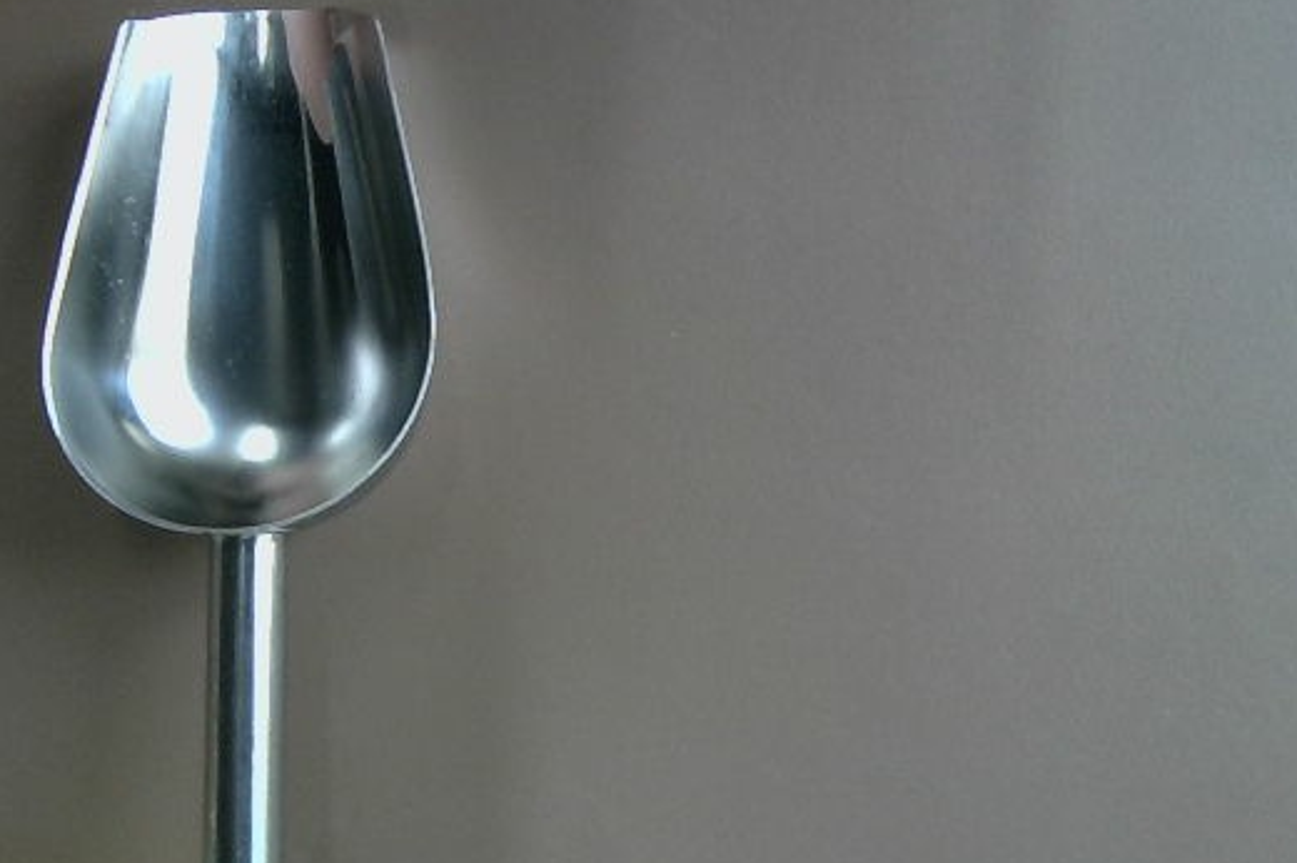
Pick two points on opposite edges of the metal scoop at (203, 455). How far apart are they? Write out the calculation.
True size ≈ 7.8 cm
Endpoints: (53, 424), (360, 489)
Size in the image = √((360 - 53)² + (489 - 424)²) = 314 px
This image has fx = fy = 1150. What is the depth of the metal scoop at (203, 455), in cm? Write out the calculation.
Distance from the camera = focal length × true size / size in the image = 1150 × 7.8 / 314 = 28.6 cm
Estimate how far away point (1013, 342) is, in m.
0.32
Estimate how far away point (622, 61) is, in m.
0.32
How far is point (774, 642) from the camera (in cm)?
32.3
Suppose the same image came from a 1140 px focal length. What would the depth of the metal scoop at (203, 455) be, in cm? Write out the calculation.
Distance from the camera = focal length × true size / size in the image = 1140 × 7.8 / 314 = 28.3 cm
